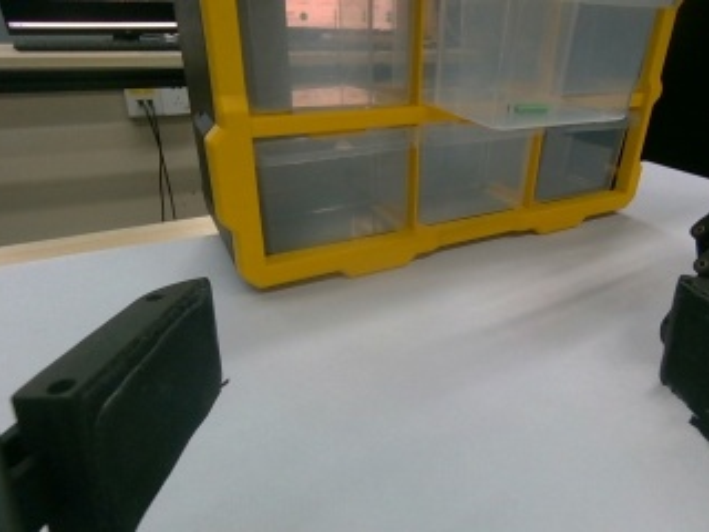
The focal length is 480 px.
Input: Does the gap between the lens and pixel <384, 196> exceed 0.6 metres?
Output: No.
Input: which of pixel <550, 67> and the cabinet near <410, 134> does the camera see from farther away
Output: The cabinet near <410, 134> lies farther out.
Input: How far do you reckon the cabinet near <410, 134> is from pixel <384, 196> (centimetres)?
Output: Roughly 5.0 centimetres.
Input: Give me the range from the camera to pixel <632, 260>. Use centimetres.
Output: Looks like 38.6 centimetres.
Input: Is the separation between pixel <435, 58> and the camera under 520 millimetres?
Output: Yes.
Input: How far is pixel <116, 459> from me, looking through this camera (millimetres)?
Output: Roughly 68 millimetres from the viewpoint.
